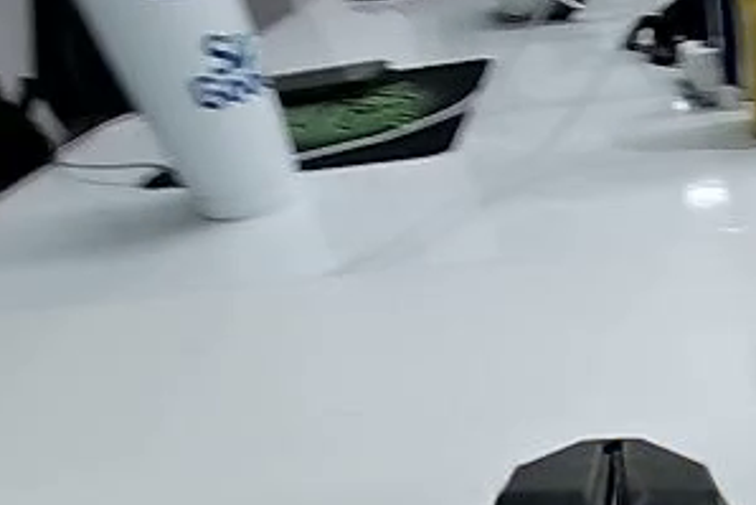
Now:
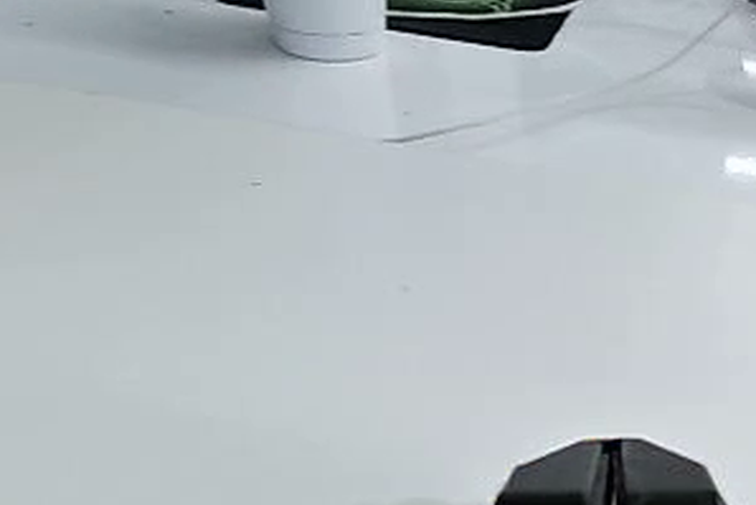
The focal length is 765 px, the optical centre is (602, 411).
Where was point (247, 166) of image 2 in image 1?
[187, 335]
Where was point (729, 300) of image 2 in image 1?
[663, 337]
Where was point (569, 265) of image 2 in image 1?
[504, 345]
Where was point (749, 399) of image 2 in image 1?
[698, 428]
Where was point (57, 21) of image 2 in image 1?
out of view
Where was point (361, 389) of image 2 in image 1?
out of view
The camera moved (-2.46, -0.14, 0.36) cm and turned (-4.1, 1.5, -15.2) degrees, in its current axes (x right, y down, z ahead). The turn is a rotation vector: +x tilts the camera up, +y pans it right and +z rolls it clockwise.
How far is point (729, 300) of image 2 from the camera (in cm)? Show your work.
In image 1: (663, 337)
Lens distortion: small
With the camera's turn undone = (663, 337) rotated by (4.1, -1.5, 15.2) degrees = (668, 298)
Parallax in x = 668 - 729 = -61 px
Pixels from centre = 668 - 602 = 66 px
Depth = (focal length × move right - pixels from centre × move ahead) / parallax = (765 × (-2.46) - 66 × 0.36) / (-61) = (-1881.9 - 23.76) / (-61) = -1905.66 / (-61) = 31.2 cm
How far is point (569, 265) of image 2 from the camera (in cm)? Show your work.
In image 1: (504, 345)
Lens distortion: small
With the camera's turn undone = (504, 345) rotated by (4.1, -1.5, 15.2) degrees = (511, 263)
Parallax in x = 511 - 569 = -58 px
Pixels from centre = 511 - 602 = -91 px
Depth = (focal length × move right - pixels from centre × move ahead) / parallax = (765 × (-2.46) - (-91) × 0.36) / (-58) = (-1881.9 - (-32.76)) / (-58) = -1849.14 / (-58) = 31.9 cm
